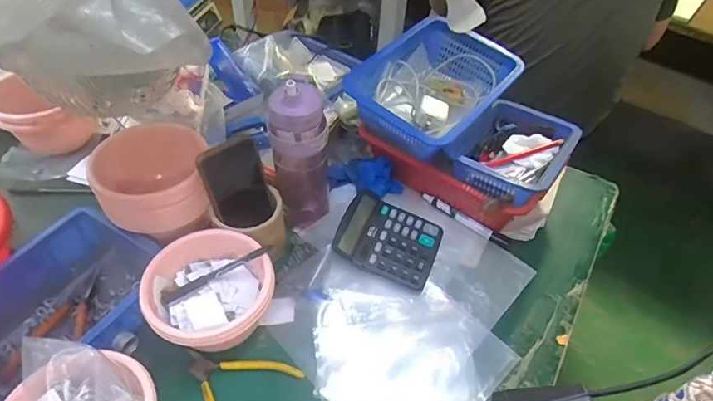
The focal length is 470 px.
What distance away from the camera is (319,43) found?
102.3 centimetres

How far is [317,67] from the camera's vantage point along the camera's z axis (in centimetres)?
94.6

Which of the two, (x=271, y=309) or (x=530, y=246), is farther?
(x=530, y=246)

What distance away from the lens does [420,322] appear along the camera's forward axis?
645 millimetres

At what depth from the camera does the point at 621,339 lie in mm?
1555

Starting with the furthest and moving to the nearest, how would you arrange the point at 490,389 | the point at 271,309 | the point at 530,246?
the point at 530,246
the point at 271,309
the point at 490,389

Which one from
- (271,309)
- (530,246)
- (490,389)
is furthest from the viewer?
(530,246)

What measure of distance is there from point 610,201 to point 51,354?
87.1 centimetres

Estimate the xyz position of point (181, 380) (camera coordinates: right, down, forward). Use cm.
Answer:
(-21.4, 22.1, 57.7)

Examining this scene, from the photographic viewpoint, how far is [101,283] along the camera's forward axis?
663mm

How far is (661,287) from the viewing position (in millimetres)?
1665

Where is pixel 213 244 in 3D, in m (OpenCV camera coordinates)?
(-0.190, 0.059, 0.626)

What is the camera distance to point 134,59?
28.3 centimetres

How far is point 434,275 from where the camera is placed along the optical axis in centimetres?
69.4

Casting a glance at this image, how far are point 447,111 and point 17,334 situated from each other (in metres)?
0.688

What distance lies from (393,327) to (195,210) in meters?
0.317

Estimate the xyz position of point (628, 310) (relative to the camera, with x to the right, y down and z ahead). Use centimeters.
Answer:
(97.0, 39.0, 162.2)

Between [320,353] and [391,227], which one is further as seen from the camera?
[391,227]

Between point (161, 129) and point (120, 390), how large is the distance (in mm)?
356

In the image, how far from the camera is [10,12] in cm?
24.0

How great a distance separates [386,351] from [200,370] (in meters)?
0.236

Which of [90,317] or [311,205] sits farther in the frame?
[311,205]

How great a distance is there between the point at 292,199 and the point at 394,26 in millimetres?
332
